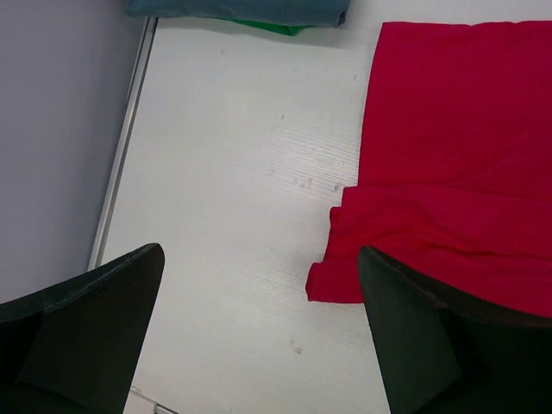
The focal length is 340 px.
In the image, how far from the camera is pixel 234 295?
0.41 metres

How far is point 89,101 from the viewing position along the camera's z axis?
43.6 cm

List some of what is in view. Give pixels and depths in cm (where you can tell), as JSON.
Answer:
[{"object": "metal rail", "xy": [121, 147], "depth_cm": 45.8}, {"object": "blue-grey shirt", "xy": [241, 9]}]

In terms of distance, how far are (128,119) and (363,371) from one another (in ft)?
1.41

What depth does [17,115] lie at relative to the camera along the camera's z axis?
35.9 cm

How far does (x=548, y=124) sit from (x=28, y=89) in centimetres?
53.3

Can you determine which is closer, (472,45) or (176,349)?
(472,45)

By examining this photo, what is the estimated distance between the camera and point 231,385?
1.343 feet

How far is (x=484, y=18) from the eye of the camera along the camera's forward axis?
1.097 feet

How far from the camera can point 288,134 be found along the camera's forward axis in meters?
0.39

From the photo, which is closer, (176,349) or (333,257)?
(333,257)

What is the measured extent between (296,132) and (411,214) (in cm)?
15.4

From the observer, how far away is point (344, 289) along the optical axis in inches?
13.58

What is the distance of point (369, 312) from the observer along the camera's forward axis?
133mm

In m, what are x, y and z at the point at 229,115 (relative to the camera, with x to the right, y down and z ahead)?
(-0.051, -0.117, 0.407)

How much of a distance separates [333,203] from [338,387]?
0.21 meters

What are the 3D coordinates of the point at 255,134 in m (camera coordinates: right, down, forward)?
(-0.020, -0.092, 0.399)

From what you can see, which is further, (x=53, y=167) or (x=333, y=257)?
(x=53, y=167)
